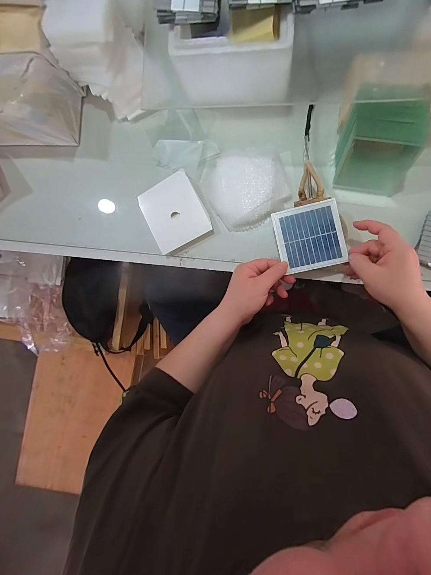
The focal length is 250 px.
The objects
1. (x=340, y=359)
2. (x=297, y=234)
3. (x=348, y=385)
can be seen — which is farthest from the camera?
(x=297, y=234)

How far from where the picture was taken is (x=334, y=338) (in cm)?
32.1

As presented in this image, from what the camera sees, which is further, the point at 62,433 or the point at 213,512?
the point at 62,433

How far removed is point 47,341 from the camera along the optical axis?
655mm

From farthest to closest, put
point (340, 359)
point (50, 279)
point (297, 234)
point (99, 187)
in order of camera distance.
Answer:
1. point (50, 279)
2. point (99, 187)
3. point (297, 234)
4. point (340, 359)

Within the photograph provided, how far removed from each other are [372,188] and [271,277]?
228 mm

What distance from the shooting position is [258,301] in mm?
348

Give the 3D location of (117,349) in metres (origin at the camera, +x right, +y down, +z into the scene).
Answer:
(-0.247, 0.155, 0.686)

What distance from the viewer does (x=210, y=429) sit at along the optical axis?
25.4 centimetres

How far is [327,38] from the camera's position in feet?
1.23

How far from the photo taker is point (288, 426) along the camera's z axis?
240 mm

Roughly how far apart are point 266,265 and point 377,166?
0.839 feet

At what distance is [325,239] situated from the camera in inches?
13.91

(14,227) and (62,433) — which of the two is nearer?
(14,227)

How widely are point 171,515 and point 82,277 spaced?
56.8 centimetres

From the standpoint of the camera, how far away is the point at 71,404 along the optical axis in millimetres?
860

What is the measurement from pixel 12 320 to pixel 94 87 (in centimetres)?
57.8

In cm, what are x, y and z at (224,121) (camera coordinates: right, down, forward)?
(1.8, -29.1, 42.6)

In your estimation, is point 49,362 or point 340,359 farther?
point 49,362

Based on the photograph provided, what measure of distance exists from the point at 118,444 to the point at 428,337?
14.88 inches

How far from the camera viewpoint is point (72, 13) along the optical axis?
1.235 ft

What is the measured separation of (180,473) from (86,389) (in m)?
0.77

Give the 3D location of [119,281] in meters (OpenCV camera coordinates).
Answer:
(-0.243, -0.019, 0.679)
